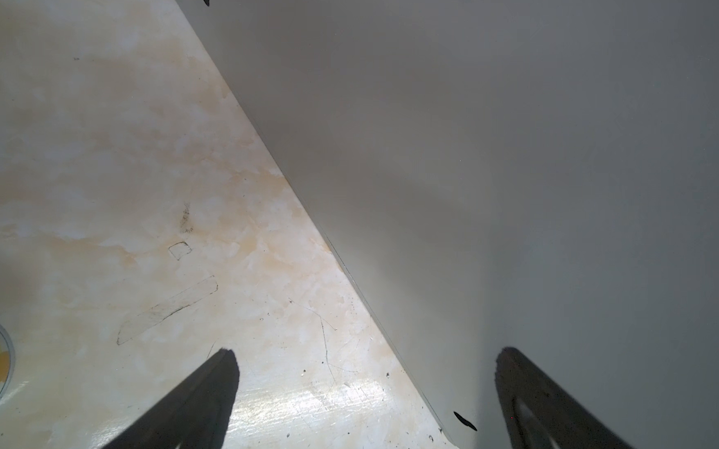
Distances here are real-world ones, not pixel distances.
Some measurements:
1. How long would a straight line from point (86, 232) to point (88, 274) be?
It comes to 2.7 centimetres.
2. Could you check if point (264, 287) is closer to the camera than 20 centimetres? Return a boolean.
false
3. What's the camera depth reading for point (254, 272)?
Close to 24.3 centimetres.
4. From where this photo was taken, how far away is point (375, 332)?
It's roughly 29.2 centimetres from the lens.
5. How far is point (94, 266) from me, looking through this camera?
That's 19.6 centimetres.
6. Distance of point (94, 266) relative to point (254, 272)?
Around 10.5 centimetres.
